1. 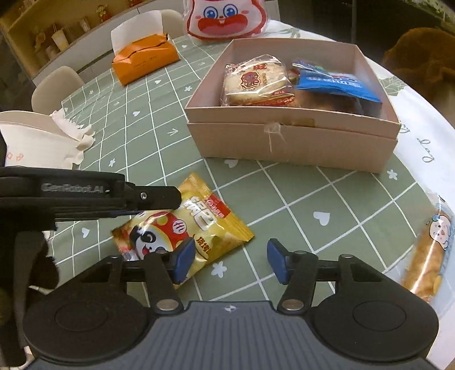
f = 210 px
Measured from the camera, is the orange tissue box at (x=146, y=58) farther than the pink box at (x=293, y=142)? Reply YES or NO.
YES
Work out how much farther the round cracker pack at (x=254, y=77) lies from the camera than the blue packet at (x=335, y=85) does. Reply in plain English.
The range offset of the round cracker pack at (x=254, y=77) beyond the blue packet at (x=335, y=85) is 0.041 m.
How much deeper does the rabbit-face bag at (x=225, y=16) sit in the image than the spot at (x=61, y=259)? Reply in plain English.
The additional distance from the camera to the rabbit-face bag at (x=225, y=16), beyond the spot at (x=61, y=259), is 0.175 m.
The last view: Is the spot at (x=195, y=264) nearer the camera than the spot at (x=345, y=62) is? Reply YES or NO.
YES
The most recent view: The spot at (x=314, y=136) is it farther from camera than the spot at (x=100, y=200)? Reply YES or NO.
YES
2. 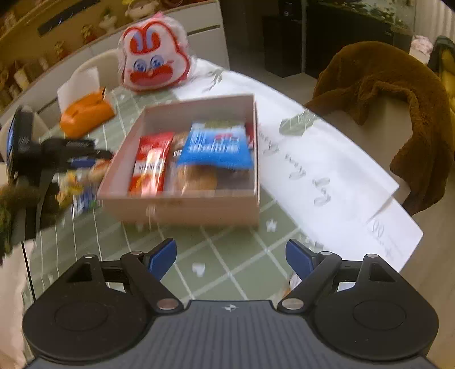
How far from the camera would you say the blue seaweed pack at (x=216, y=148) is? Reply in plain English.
From where the picture was taken, the blue seaweed pack at (x=216, y=148) is about 0.268 m away.
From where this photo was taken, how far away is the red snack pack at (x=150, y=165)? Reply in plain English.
The estimated depth of the red snack pack at (x=150, y=165) from the camera is 0.300 m.
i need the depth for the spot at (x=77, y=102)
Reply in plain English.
The camera sees the spot at (x=77, y=102) at a depth of 0.410 m.
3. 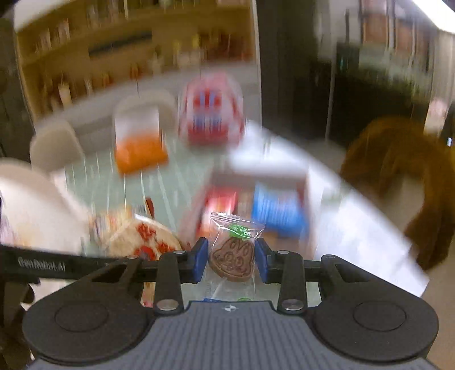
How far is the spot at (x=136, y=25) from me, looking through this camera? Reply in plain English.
The distance from the camera to the spot at (x=136, y=25) is 1.052 m.
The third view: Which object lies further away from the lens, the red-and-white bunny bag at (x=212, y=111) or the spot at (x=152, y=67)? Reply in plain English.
Between the spot at (x=152, y=67) and the red-and-white bunny bag at (x=212, y=111), the one that lies farther from the camera is the spot at (x=152, y=67).
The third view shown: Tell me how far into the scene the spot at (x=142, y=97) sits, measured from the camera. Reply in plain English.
In camera coordinates, the spot at (x=142, y=97) has a depth of 0.981 m.
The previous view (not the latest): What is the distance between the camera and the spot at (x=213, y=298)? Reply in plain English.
The camera sees the spot at (x=213, y=298) at a depth of 0.208 m.
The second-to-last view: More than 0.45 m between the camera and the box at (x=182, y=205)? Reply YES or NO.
NO
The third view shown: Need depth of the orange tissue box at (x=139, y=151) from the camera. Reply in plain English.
The camera's distance to the orange tissue box at (x=139, y=151) comes out to 0.543 m.
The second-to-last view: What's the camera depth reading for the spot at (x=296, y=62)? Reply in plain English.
The camera is separated from the spot at (x=296, y=62) by 1.947 m.
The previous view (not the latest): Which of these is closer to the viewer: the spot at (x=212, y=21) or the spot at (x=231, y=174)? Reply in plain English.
In the comparison between the spot at (x=212, y=21) and the spot at (x=231, y=174), the closer to the camera is the spot at (x=231, y=174).
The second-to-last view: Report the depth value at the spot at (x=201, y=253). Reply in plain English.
The spot at (x=201, y=253) has a depth from the camera of 0.240 m.
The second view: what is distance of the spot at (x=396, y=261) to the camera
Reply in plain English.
The spot at (x=396, y=261) is at a depth of 0.193 m.
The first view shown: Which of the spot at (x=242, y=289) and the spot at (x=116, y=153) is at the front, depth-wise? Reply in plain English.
The nearer to the camera, of the spot at (x=242, y=289) and the spot at (x=116, y=153), is the spot at (x=242, y=289).
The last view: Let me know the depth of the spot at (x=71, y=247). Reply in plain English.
The depth of the spot at (x=71, y=247) is 0.344 m.
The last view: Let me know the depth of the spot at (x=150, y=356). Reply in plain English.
The z-distance from the camera to the spot at (x=150, y=356) is 0.034 m.
